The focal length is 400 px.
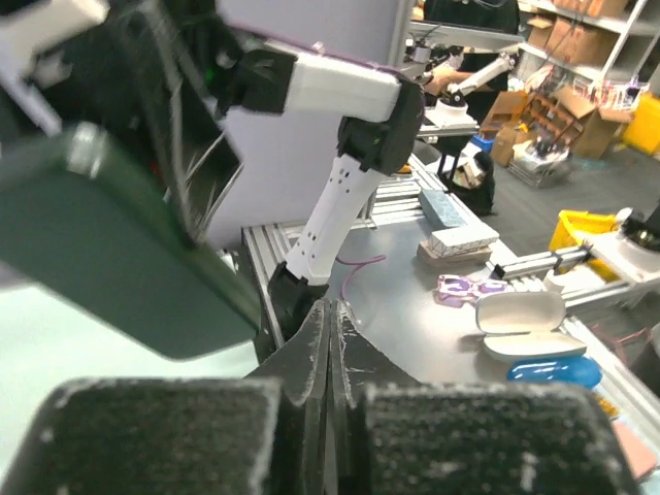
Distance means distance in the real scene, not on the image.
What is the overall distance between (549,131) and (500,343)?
11.216ft

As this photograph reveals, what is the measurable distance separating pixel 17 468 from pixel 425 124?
5.113ft

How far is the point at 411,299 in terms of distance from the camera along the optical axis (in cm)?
81.7

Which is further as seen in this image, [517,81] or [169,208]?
[517,81]

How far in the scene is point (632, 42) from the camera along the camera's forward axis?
11.755ft

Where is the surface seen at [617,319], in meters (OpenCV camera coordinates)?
(1.478, 0.357, 2.078)

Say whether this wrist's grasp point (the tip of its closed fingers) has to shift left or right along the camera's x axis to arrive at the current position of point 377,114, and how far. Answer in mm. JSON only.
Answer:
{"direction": "right", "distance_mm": 56}

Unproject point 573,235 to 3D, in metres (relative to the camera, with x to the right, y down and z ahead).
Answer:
(1.289, -0.080, 2.144)

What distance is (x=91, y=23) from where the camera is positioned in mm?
214

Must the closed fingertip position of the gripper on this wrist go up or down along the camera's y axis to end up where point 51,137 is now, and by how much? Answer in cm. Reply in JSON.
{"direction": "up", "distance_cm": 6.3}

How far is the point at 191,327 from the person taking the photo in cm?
23.9

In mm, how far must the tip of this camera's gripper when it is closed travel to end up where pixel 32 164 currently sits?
122

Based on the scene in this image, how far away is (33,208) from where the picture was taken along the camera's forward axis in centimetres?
15.6

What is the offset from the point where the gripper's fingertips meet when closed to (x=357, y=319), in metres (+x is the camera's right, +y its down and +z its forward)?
(0.047, 0.112, 0.613)

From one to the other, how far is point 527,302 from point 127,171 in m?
0.761

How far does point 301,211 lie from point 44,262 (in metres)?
0.784

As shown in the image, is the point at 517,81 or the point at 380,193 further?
the point at 517,81

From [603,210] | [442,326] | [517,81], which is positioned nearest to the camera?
[442,326]

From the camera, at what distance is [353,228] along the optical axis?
3.210ft

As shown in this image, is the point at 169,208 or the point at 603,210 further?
the point at 603,210

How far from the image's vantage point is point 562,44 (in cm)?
393.6

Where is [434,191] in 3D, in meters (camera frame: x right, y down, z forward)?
(0.271, -0.159, 1.078)

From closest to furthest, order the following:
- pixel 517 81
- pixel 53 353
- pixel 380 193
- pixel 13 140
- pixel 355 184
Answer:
pixel 13 140
pixel 355 184
pixel 53 353
pixel 380 193
pixel 517 81

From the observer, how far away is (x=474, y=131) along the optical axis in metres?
1.511

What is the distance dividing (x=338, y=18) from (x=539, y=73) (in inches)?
152.03

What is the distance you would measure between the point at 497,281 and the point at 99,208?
0.845 metres

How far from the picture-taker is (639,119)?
11.936 feet
